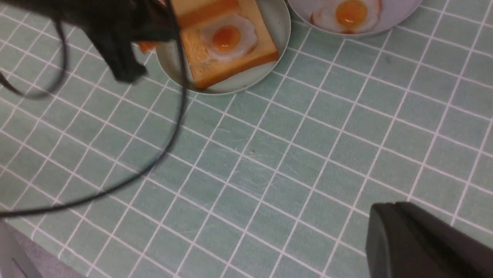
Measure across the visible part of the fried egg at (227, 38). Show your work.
True size ≈ 6.9 cm
Opposite edges: (205, 47), (254, 29)
Size in the image = √((254 - 205)² + (47 - 29)²) = 52 px
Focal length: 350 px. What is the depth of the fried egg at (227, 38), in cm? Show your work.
Depth = focal length × true size / size in the image = 350 × 6.9 / 52 = 46.4 cm
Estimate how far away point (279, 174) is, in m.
0.42
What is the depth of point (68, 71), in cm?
52.3
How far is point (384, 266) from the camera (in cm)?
8.5
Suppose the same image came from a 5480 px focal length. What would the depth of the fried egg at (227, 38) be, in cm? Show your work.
Depth = focal length × true size / size in the image = 5480 × 6.9 / 52 = 727.2 cm
